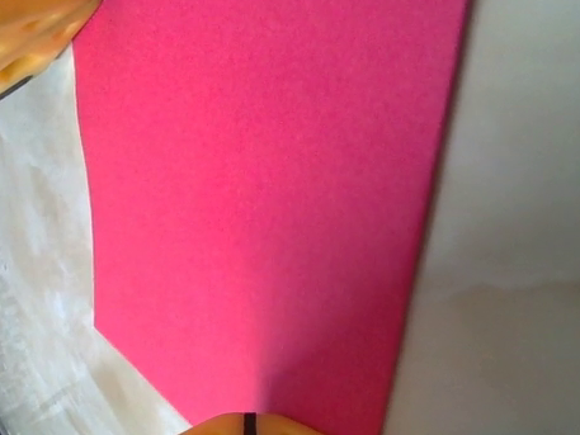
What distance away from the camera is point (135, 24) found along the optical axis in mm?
95

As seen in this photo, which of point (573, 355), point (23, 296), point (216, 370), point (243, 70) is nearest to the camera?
point (573, 355)

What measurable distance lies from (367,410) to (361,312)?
0.052ft

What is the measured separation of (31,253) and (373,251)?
0.543 ft

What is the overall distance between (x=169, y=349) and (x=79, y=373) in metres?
0.085

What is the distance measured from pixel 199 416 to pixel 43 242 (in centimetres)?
9.6

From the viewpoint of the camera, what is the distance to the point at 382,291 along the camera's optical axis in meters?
0.067

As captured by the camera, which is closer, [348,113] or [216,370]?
[348,113]

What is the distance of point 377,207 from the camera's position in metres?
0.065

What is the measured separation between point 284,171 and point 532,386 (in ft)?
0.138

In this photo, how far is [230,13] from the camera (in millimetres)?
76

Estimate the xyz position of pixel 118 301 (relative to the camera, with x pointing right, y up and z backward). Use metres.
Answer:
(-0.047, -0.023, -0.133)

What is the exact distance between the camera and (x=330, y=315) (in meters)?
0.075

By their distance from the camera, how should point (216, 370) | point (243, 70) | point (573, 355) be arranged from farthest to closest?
point (216, 370), point (243, 70), point (573, 355)

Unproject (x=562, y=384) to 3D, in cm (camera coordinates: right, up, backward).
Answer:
(2.8, -1.8, -5.3)

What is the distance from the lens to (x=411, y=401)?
6.8 cm

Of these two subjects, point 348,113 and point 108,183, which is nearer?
point 348,113

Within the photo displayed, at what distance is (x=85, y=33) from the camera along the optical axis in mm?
110

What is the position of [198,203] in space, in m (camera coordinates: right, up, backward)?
(-0.017, 0.003, -0.094)

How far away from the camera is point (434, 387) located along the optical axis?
6.5 cm

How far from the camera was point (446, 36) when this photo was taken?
54 millimetres
